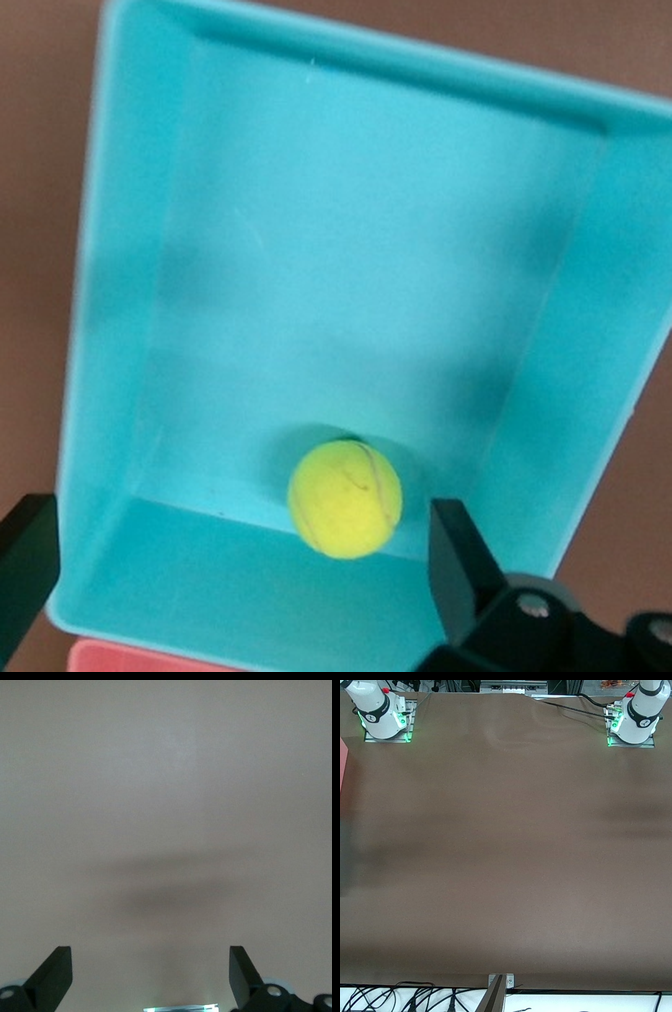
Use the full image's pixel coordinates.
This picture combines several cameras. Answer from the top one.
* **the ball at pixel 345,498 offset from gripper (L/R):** 41 mm right
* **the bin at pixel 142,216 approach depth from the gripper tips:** 159 mm
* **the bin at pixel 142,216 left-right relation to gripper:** left
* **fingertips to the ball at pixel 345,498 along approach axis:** 161 mm
